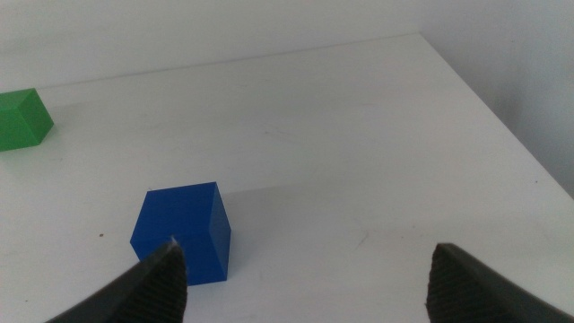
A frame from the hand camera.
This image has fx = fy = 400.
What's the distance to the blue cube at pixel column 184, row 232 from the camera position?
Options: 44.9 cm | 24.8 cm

24.8 cm

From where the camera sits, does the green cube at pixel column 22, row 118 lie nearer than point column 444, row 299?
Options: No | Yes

No

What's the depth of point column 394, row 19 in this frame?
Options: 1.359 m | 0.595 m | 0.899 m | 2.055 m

0.595 m

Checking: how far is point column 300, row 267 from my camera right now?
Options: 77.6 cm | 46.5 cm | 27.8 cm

27.8 cm

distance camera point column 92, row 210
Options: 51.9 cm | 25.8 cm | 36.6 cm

36.6 cm

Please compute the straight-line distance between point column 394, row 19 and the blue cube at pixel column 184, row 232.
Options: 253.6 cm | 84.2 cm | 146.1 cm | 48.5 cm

48.5 cm

